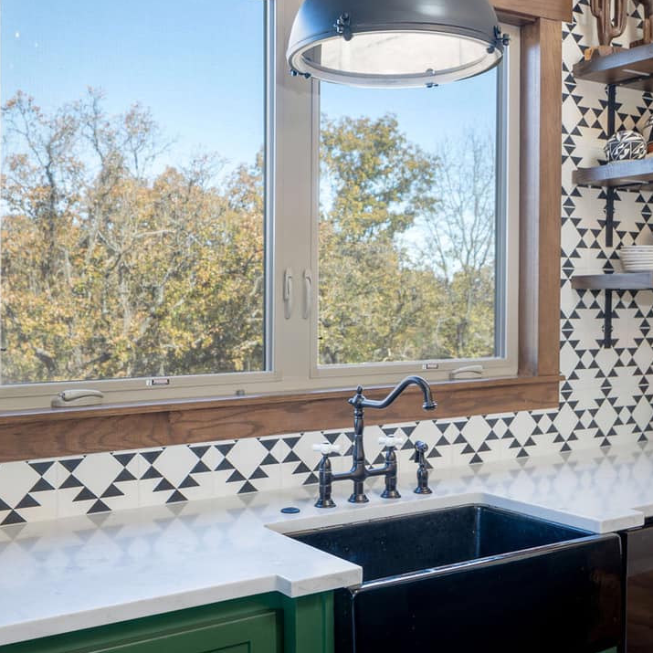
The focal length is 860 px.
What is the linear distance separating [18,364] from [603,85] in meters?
2.14

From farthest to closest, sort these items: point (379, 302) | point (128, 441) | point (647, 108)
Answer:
point (647, 108)
point (379, 302)
point (128, 441)

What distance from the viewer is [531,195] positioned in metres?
2.80

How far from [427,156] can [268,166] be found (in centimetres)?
59

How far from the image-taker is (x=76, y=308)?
2.07 metres

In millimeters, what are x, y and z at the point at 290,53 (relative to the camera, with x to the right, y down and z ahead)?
(-68, -521, 1612)

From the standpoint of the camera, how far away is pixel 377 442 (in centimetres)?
247

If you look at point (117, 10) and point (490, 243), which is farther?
point (490, 243)

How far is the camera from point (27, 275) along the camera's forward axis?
2003 mm

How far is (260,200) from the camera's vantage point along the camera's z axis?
92.9 inches

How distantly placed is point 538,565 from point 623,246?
154 cm

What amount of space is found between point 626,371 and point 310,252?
132cm

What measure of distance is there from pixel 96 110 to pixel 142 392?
72 centimetres

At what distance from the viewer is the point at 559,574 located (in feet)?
6.07

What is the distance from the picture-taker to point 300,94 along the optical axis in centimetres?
238

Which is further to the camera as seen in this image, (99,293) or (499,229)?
(499,229)

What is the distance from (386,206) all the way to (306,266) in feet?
1.21

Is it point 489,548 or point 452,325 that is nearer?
point 489,548

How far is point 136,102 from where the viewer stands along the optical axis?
2.16m

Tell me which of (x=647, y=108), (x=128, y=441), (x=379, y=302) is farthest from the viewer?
(x=647, y=108)

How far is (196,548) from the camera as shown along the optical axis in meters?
1.74

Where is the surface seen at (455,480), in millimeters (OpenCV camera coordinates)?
(358, 429, 2431)

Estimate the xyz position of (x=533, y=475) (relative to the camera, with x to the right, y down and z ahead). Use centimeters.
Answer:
(59, 43, 251)
